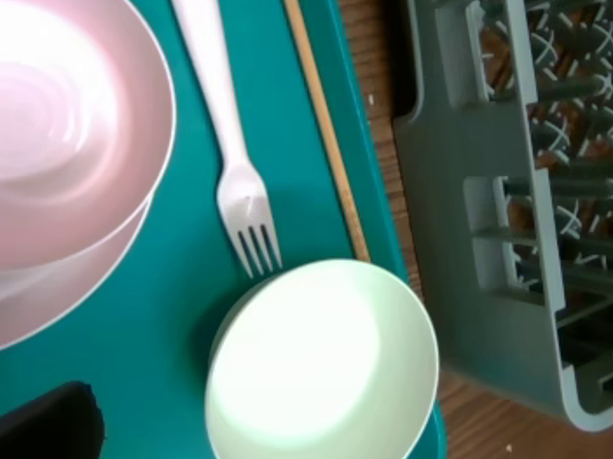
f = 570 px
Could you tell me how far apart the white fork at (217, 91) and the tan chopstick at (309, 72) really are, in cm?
5.2 cm
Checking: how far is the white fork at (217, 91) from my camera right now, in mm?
276 mm
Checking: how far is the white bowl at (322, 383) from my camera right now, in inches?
12.4 in
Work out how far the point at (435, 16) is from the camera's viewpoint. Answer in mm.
269 mm
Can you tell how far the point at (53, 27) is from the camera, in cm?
25.3 cm
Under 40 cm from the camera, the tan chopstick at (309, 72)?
Yes
